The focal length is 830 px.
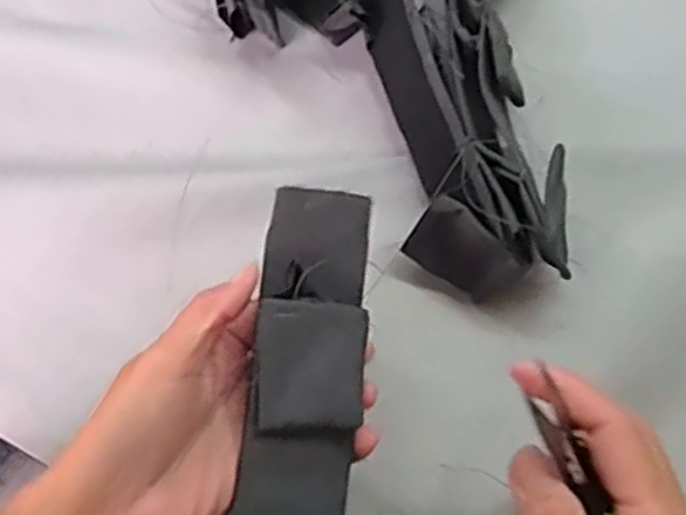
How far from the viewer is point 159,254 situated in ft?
1.430

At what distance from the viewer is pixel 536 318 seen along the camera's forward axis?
1.383ft

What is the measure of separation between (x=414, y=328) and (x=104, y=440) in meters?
0.168

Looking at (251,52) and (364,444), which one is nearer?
(364,444)

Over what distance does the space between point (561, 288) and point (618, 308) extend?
0.108 feet

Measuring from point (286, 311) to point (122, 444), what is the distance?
0.271ft

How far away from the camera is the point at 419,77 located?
0.432 meters

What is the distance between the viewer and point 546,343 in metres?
0.416

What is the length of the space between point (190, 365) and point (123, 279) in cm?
12.1

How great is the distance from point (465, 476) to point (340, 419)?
0.288 feet

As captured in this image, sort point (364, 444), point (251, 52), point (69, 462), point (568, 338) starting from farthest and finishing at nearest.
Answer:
point (251, 52)
point (568, 338)
point (364, 444)
point (69, 462)

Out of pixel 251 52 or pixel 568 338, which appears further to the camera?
pixel 251 52

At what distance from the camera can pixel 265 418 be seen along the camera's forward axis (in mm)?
342

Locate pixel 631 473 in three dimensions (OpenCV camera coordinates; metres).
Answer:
(0.097, 0.073, 0.291)

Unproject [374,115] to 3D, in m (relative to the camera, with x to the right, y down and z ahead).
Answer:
(0.017, -0.080, 0.466)

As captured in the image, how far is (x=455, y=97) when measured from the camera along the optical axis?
0.417 m

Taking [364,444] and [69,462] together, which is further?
[364,444]

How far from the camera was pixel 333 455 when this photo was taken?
1.146 ft

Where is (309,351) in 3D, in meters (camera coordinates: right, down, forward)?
(-0.014, 0.039, 0.346)

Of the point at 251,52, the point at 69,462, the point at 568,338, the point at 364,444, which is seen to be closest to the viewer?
the point at 69,462

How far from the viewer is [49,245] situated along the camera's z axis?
0.436 m

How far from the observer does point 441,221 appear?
0.410 m
